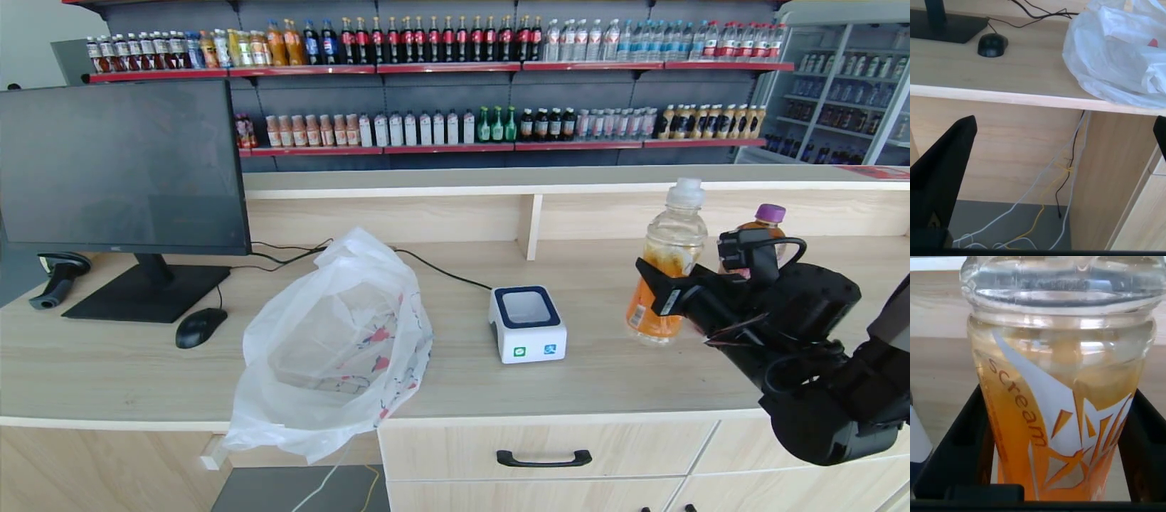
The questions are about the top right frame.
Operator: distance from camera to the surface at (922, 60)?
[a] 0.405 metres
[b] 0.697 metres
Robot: a
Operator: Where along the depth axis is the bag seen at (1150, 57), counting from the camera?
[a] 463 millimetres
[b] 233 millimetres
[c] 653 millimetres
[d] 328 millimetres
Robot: b
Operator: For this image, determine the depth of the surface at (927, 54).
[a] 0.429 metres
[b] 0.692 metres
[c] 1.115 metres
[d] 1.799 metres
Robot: a
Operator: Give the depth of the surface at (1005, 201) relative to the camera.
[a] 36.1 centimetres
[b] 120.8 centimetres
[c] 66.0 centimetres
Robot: b
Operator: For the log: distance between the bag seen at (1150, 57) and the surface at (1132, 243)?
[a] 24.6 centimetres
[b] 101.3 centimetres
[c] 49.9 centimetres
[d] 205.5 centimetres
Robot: c
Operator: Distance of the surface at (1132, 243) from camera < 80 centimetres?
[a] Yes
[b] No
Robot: a
